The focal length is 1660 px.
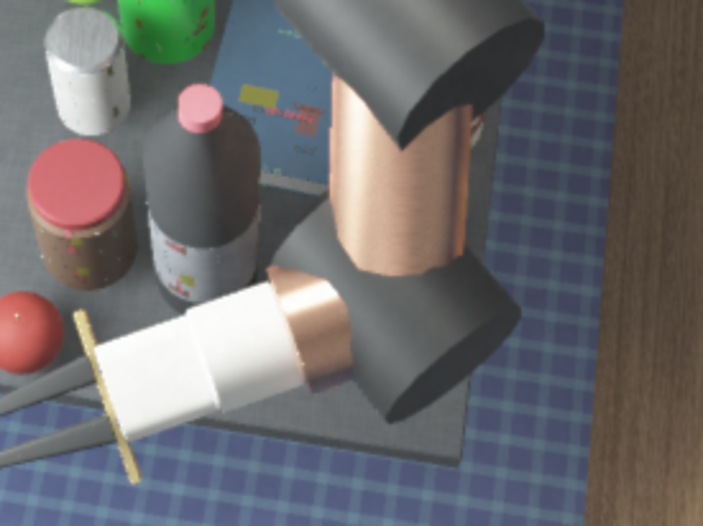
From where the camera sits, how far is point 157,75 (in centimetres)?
151.4

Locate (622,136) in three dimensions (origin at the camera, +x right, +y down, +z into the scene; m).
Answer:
(0.402, -0.189, 2.494)

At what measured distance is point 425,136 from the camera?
0.963m

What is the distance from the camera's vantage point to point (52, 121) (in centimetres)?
148.9

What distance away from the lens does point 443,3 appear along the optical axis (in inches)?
35.99

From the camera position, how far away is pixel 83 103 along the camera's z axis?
1.424 m

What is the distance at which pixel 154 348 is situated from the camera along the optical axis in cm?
102.3

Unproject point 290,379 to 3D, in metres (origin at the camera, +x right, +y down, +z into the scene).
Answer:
(-0.038, 0.071, 1.029)

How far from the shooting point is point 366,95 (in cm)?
94.4

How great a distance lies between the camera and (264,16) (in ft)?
4.953

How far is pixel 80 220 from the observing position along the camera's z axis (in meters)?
1.302

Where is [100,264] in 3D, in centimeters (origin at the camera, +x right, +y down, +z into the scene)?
(-20.8, 0.1, 137.6)
